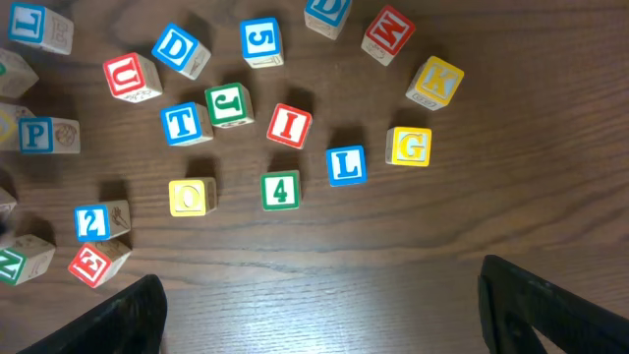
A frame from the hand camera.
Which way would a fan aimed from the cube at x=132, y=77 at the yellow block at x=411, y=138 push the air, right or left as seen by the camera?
Right

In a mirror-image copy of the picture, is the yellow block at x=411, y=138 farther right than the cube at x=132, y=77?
No

